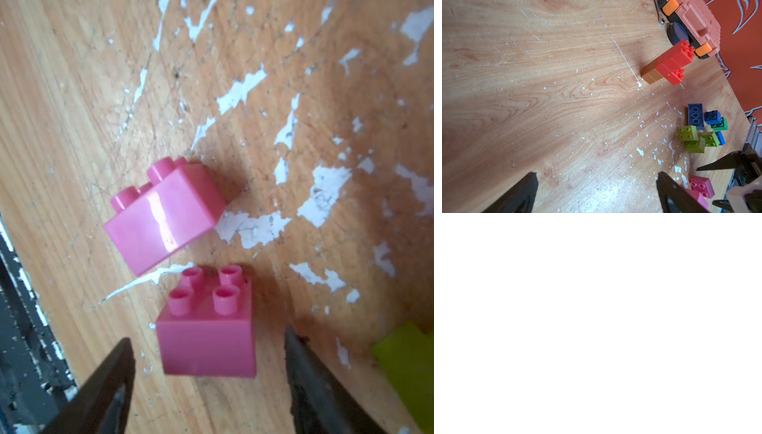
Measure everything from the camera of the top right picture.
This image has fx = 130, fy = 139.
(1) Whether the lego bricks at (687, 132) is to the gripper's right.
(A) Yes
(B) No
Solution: (A) Yes
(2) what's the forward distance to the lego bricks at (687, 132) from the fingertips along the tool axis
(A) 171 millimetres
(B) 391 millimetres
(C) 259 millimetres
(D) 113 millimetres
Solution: (A) 171 millimetres
